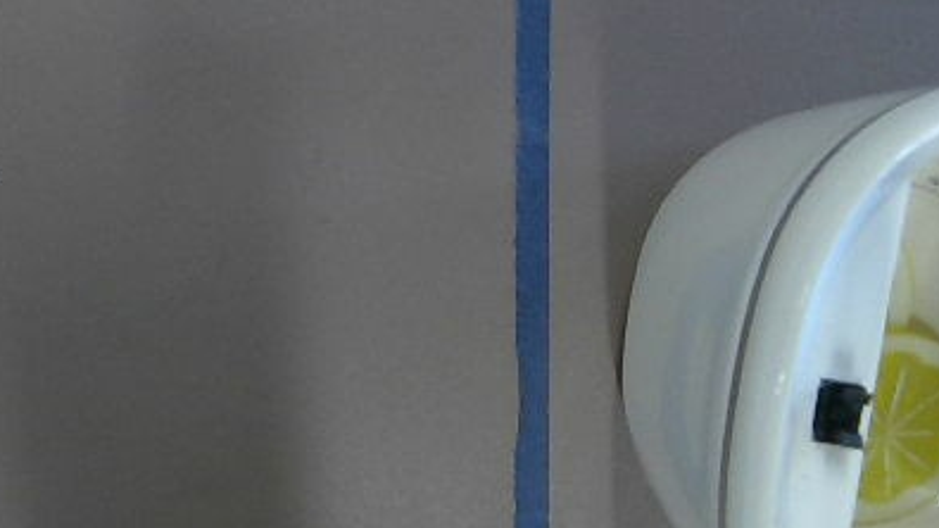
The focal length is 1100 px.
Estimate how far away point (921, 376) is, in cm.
32.0
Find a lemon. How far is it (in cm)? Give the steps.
Location: (923, 400)
Edge pixels: (907, 513), (935, 339)
Apparent span = √((935 - 907)² + (513 - 339)²) = 176 px
Physical span ≈ 5.3 cm
Distance from the camera = focal length × physical span / apparent span = 1100 × 5.3 / 176 = 33.1 cm
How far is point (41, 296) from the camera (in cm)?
33.7
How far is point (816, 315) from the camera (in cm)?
19.9
